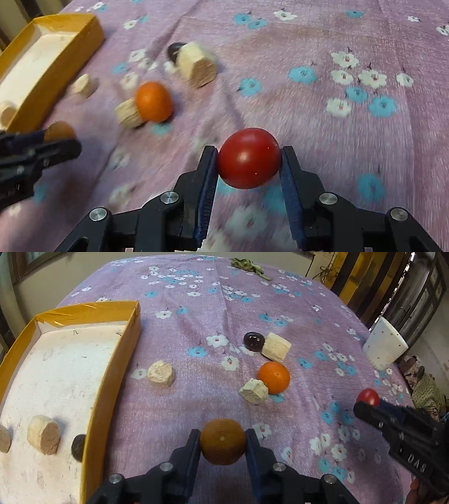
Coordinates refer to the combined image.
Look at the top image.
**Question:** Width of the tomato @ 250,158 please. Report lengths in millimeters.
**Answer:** 30

